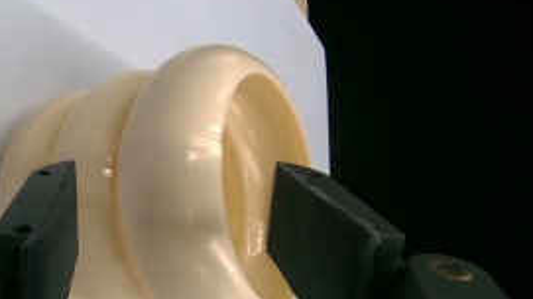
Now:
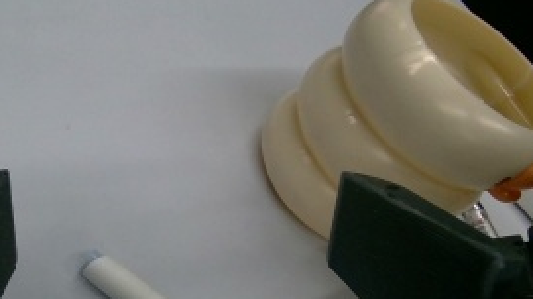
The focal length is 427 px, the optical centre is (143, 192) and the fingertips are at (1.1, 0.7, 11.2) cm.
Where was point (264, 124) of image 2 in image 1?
[33, 117]
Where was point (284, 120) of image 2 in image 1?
[44, 131]
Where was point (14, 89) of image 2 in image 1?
out of view
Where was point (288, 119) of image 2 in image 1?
[49, 131]
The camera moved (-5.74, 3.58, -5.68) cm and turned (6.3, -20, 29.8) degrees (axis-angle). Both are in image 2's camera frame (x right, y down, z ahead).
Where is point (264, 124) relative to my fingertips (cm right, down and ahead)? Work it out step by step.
Match in image 1: (33, 117)
Lens distortion: small
With the camera's turn undone = (33, 117) rotated by (-6.3, 20, -29.8) degrees = (169, 189)
Shift in x = 169 − 264 = -95 px
Pixels from centre = 169 − 143 = 26 px
Depth = (focal length × move right − pixels from centre × move ahead) ÷ shift = (427 × (-5.74) − 26 × (-5.68)) ÷ (-95) = (-2450.98 − (-147.68)) ÷ (-95) = -2303.3 ÷ (-95) = 24.2 cm
Right of the camera = (x − centre x) × depth ÷ focal length = (264 − 143) × 24.2 ÷ 427 = 6.9 cm
Down from the camera = (y − centre y) × depth ÷ focal length = (124 − 192) × 24.2 ÷ 427 = -3.9 cm
Offset = (right, down, depth) − fingertips = (6.9, -3.9, 24.2) − (1.1, 0.7, 11.2) = (5.8, -4.6, 13.0) cm
Is that point where the fingertips would close? no
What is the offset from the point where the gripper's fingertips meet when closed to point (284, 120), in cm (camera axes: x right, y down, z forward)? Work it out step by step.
Match in image 1: (44, 131)
Lens distortion: small
With the camera's turn undone = (44, 131) rotated by (-6.3, 20, -29.8) degrees = (184, 196)
Shift in x = 184 − 284 = -100 px
Pixels from centre = 184 − 143 = 41 px
Depth = (focal length × move right − pixels from centre × move ahead) ÷ shift = (427 × (-5.74) − 41 × (-5.68)) ÷ (-100) = (-2450.98 − (-232.88)) ÷ (-100) = -2218.1 ÷ (-100) = 22.2 cm
Right of the camera = (x − centre x) × depth ÷ focal length = (284 − 143) × 22.2 ÷ 427 = 7.3 cm
Down from the camera = (y − centre y) × depth ÷ focal length = (120 − 192) × 22.2 ÷ 427 = -3.7 cm
Offset = (right, down, depth) − fingertips = (7.3, -3.7, 22.2) − (1.1, 0.7, 11.2) = (6.2, -4.4, 11.0) cm
Is that point where the fingertips would close? no
